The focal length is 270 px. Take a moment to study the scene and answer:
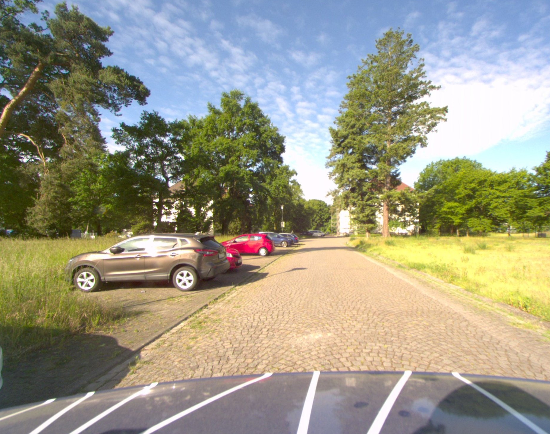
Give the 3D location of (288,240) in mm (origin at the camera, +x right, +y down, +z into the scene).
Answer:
(1583, 2418, 27813)

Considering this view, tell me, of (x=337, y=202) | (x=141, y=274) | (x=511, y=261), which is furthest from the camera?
(x=337, y=202)

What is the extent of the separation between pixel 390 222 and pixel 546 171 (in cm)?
1894

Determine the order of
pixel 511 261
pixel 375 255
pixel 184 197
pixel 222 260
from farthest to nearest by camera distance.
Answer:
pixel 184 197 → pixel 375 255 → pixel 511 261 → pixel 222 260

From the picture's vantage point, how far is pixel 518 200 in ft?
109

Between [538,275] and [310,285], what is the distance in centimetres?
794

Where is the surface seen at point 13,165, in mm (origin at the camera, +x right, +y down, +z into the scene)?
(-21014, -4081, 26483)

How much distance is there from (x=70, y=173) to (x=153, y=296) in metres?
23.1

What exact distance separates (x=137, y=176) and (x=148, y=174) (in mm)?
1469

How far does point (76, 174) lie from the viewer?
26.8 m

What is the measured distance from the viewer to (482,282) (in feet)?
22.2

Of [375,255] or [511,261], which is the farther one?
[375,255]

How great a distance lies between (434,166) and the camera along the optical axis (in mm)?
58341

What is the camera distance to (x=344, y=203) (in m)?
41.1

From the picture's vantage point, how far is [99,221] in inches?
2218

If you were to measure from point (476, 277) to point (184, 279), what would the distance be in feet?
29.0

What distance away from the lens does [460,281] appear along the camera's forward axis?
22.9 feet

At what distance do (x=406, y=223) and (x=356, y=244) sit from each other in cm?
1297

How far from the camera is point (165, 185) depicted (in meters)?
37.4

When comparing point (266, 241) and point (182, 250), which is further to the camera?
point (266, 241)

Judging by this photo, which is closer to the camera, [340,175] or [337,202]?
[337,202]

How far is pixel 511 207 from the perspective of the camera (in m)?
33.4

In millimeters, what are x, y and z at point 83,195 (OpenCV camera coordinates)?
(-30744, -3224, 50871)
